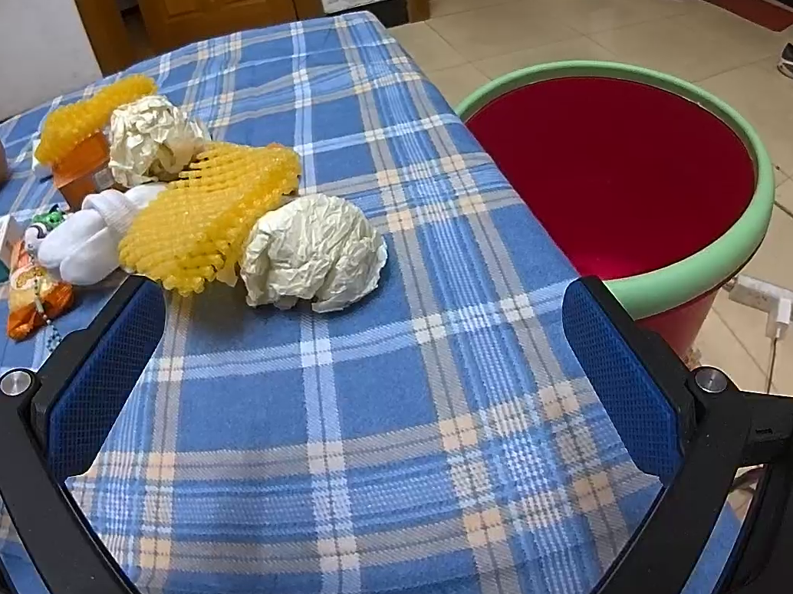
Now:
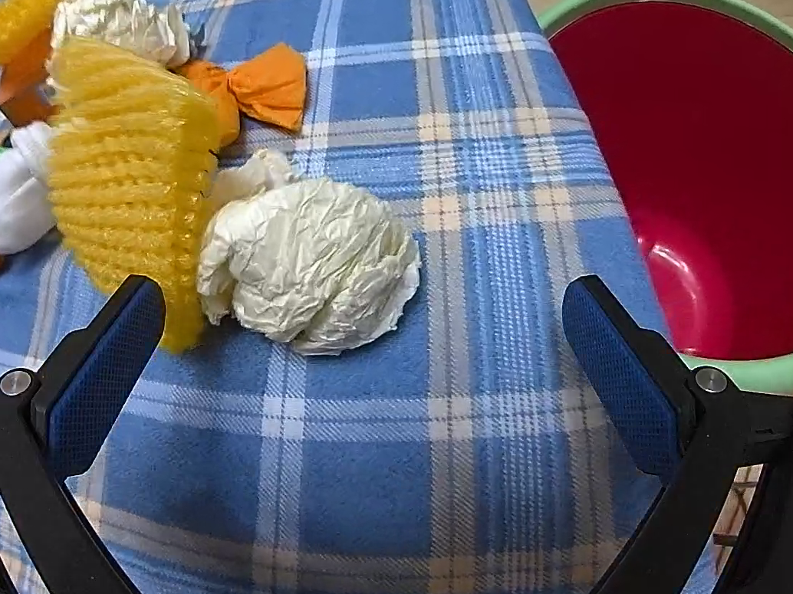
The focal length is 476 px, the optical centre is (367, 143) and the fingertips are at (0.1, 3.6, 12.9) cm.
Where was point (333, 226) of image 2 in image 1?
[331, 218]
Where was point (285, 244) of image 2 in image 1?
[304, 230]
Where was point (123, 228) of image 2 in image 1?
[193, 242]
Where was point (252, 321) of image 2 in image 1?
[285, 288]
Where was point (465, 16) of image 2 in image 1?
[399, 112]
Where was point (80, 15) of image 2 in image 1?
[138, 114]
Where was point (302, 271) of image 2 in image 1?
[316, 245]
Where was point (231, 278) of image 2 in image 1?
[269, 261]
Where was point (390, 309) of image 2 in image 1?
[372, 273]
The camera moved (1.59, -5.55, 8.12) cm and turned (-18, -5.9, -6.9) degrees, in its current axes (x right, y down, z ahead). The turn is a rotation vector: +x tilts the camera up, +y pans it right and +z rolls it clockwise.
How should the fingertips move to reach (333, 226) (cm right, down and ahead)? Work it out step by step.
Same point in image 1: (331, 218)
Lens distortion: small
Corrected for the turn = (331, 218) rotated by (18, 5.9, 6.9) degrees = (381, 66)
Parallax in y = 66 - 226 = -160 px
Pixels from centre = 66 - 143 = -77 px
Depth = (focal length * move down - pixels from centre * move ahead) / parallax = (476 * (-5.55) - (-77) * 8.12) / (-160) = (-2641.8 - (-625.24)) / (-160) = -2016.56 / (-160) = 12.6 cm
Right of the camera = (x - centre x) * depth / focal length = (333 - 367) * 12.6 / 476 = -0.9 cm
Down from the camera = (y - centre y) * depth / focal length = (226 - 143) * 12.6 / 476 = 2.2 cm
From the fingertips = (right, down, depth) - fingertips = (-0.9, 2.2, 12.6) - (0.1, 3.6, 12.9) = (-1.0, -1.4, -0.3) cm
Between the fingers? maybe
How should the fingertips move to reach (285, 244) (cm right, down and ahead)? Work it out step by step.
Same point in image 1: (304, 230)
Lens distortion: small
Corrected for the turn = (304, 230) rotated by (18, 5.9, 6.9) degrees = (353, 74)
Parallax in y = 74 - 244 = -170 px
Pixels from centre = 74 - 143 = -69 px
Depth = (focal length * move down - pixels from centre * move ahead) / parallax = (476 * (-5.55) - (-69) * 8.12) / (-170) = (-2641.8 - (-560.28)) / (-170) = -2081.52 / (-170) = 12.2 cm
Right of the camera = (x - centre x) * depth / focal length = (285 - 367) * 12.2 / 476 = -2.1 cm
Down from the camera = (y - centre y) * depth / focal length = (244 - 143) * 12.2 / 476 = 2.6 cm
From the fingertips = (right, down, depth) - fingertips = (-2.1, 2.6, 12.2) - (0.1, 3.6, 12.9) = (-2.2, -1.0, -0.7) cm
Between the fingers? maybe
